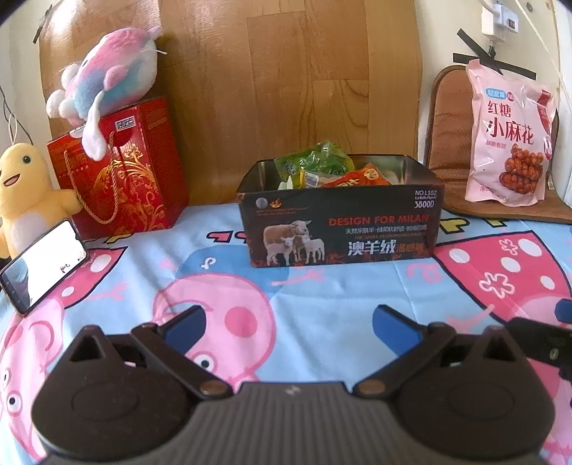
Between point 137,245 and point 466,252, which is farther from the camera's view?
point 137,245

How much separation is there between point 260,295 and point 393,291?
0.123 meters

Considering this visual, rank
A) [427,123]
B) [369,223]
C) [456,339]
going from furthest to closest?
[427,123]
[369,223]
[456,339]

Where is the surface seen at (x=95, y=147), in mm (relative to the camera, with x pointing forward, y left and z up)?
(256, 253, 126)

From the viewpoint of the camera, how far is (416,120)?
0.382 m

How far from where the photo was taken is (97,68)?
211 mm

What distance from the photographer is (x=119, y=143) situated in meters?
0.295

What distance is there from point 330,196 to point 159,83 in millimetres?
365

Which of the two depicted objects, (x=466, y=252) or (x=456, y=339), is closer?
(x=456, y=339)

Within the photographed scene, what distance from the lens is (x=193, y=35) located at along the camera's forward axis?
0.301 meters

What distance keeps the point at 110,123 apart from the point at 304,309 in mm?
348

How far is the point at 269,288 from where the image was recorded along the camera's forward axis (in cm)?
25.0

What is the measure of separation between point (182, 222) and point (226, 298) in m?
0.198

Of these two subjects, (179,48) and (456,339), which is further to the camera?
(179,48)

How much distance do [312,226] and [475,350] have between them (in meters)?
0.191

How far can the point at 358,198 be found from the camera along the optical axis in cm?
23.0

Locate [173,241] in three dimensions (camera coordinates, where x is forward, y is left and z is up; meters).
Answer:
(0.338, 0.163, 0.006)

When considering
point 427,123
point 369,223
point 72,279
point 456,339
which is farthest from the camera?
point 427,123

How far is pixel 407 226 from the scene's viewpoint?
0.243 meters

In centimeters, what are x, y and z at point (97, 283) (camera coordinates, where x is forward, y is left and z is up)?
(27.1, 25.0, -4.8)

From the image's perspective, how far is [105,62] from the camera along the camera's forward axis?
0.698ft

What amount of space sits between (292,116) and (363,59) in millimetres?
147

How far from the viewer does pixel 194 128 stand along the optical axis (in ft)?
1.304
